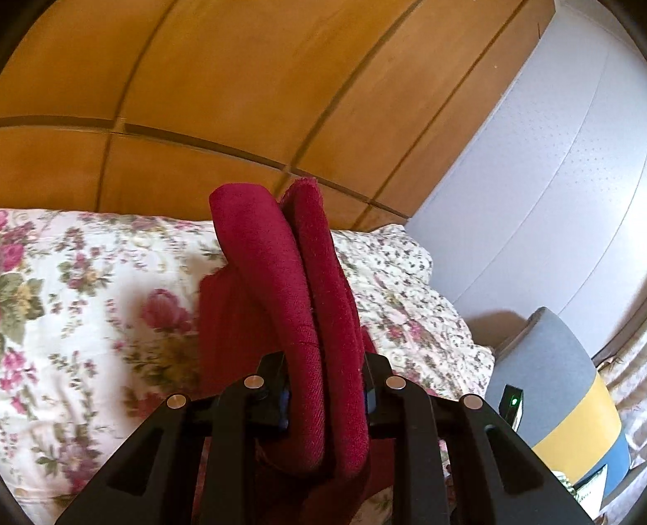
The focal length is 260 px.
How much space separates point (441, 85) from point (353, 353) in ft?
2.802

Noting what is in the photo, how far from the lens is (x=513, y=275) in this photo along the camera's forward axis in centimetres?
86.9

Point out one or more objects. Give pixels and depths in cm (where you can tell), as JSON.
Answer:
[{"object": "white wall", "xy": [552, 181]}, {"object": "dark red garment", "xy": [295, 309], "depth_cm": 9.1}, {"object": "floral bedspread", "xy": [89, 309]}]

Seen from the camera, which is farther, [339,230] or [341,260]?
[339,230]

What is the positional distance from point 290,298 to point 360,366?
0.036 m

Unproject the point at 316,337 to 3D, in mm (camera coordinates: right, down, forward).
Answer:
(-2, 26, 87)

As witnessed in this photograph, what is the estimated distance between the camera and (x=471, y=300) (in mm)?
995

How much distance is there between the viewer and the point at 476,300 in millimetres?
977

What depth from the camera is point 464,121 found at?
32.02 inches

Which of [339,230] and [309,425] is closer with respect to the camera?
[309,425]

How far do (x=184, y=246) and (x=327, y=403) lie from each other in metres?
0.365

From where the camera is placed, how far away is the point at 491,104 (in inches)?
32.15

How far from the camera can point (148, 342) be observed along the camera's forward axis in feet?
0.718

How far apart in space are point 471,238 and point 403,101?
0.689 m

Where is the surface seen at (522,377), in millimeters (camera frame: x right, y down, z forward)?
(677, 382, 604)

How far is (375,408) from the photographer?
0.069 meters

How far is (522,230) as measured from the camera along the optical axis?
0.837 metres

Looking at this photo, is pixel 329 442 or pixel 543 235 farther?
pixel 543 235
